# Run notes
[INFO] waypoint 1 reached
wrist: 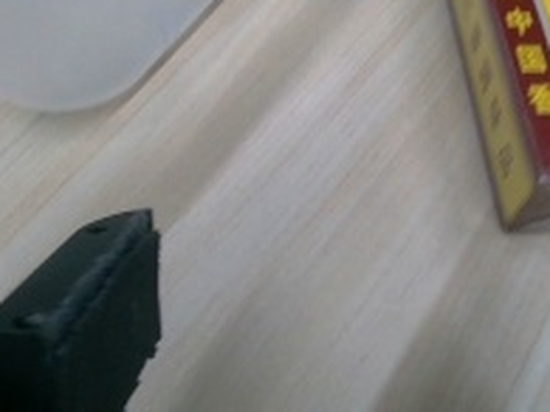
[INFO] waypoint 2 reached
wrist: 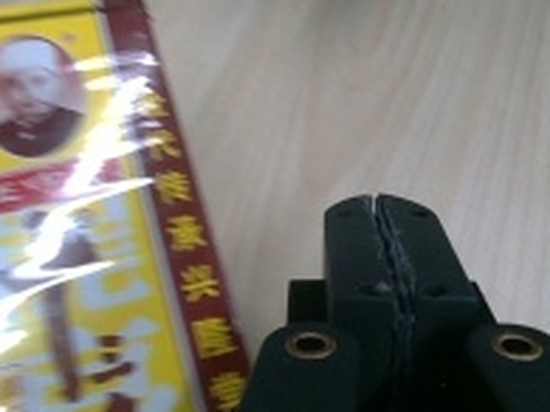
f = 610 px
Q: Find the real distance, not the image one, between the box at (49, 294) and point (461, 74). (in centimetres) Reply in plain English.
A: I'd say 13.4cm.
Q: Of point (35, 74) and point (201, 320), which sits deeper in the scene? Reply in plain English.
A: I think point (35, 74).
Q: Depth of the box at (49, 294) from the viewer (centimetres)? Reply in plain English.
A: The camera is 11.5cm from the box at (49, 294).
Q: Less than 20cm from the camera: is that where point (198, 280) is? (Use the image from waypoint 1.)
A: Yes.
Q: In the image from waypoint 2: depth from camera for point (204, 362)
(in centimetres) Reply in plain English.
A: Roughly 11.2cm from the viewpoint.
